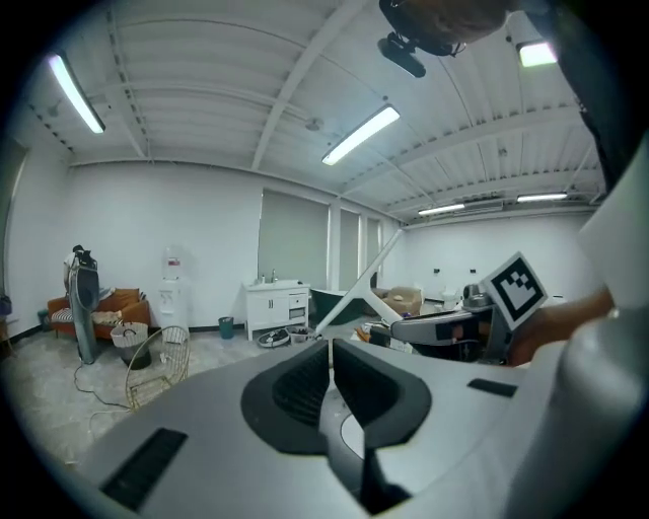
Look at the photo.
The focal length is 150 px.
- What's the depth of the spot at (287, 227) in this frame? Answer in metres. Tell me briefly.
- Somewhere near 2.88 meters.
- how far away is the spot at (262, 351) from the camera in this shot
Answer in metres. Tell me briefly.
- The spot at (262, 351) sits about 1.69 meters away.
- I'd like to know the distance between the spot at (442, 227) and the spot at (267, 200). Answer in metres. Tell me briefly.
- It comes to 4.79 meters.
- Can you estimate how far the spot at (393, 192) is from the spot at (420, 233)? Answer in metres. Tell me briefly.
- I get 2.08 meters.
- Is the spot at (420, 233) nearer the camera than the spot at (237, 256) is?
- No.
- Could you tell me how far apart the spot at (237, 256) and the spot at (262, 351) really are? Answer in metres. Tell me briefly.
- Around 1.51 meters, point to point.
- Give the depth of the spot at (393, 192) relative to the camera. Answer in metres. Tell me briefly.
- I'd estimate 3.23 meters.
